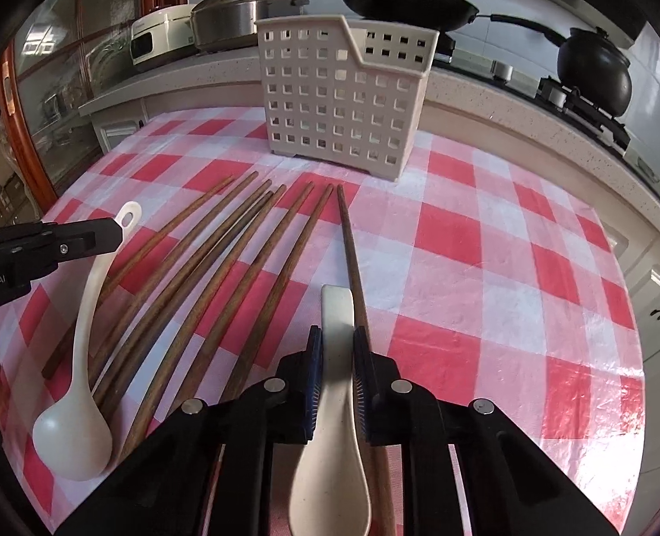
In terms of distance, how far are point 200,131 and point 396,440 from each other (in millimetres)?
422

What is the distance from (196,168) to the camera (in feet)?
0.833

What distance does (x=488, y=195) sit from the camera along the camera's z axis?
0.777 feet

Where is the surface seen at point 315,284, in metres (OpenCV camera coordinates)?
(-0.009, 0.010, 0.165)

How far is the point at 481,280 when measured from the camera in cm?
16.9

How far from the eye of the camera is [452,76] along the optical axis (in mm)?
232

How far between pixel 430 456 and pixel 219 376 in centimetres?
11.4

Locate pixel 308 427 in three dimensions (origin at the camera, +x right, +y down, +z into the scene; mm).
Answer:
(-6, 47, 68)

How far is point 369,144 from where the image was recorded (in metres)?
0.216

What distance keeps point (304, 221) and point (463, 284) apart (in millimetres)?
124

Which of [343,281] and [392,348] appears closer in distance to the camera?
[392,348]

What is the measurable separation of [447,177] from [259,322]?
0.759ft

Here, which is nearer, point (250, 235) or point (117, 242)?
point (117, 242)

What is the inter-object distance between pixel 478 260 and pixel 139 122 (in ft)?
2.464

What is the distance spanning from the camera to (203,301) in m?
0.151

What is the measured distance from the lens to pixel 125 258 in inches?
6.90

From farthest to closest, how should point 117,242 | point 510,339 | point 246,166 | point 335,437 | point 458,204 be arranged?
point 246,166 > point 458,204 > point 510,339 > point 117,242 > point 335,437

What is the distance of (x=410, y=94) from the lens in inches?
6.49

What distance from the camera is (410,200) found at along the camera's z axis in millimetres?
221

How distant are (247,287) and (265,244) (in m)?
0.035

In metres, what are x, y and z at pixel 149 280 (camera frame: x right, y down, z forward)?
(-0.132, 0.009, 0.161)

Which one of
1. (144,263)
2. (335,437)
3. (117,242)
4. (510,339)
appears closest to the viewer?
(335,437)

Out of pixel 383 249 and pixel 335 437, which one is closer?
pixel 335 437
